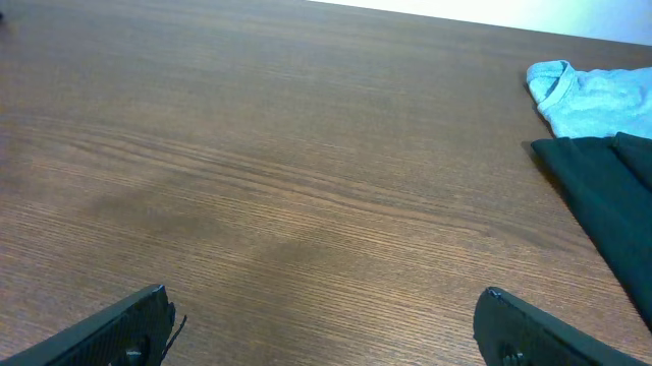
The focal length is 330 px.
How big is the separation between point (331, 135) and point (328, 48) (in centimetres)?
18.6

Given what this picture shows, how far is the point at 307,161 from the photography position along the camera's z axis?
1.016ft

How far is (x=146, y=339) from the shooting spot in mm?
83

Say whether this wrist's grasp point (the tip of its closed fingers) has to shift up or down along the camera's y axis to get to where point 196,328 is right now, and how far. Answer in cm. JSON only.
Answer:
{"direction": "down", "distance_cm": 5.8}

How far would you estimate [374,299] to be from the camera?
0.224 meters

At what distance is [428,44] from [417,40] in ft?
0.059

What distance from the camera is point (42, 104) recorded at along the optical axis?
348mm

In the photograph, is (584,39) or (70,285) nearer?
(70,285)

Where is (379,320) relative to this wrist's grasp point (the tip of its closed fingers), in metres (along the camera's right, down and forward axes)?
(0.037, 0.056, 0.120)

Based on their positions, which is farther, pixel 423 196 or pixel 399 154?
pixel 399 154

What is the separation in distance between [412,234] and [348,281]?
66 millimetres

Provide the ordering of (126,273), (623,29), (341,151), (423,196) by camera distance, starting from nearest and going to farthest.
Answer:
(126,273) → (423,196) → (341,151) → (623,29)

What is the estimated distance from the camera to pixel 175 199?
0.272 meters

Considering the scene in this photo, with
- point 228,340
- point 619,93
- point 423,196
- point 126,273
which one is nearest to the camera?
point 228,340

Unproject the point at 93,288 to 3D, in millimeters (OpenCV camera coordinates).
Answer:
(-154, 72, 220)

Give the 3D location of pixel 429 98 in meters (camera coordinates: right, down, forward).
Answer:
(0.125, -0.099, 0.389)

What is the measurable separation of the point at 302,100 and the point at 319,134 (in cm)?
6.3

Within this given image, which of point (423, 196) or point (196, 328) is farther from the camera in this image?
point (423, 196)

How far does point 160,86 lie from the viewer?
378mm

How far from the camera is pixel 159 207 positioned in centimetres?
26.6

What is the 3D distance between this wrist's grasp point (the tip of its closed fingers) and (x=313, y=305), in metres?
0.134

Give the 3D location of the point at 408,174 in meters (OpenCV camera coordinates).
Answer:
(0.078, -0.007, 0.304)

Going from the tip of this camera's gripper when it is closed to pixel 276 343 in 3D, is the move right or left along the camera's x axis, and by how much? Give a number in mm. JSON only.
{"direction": "left", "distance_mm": 28}

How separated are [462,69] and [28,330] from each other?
1.630 ft

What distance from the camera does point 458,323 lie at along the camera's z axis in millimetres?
216

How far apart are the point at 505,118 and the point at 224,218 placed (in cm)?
32.0

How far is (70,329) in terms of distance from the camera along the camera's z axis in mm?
65
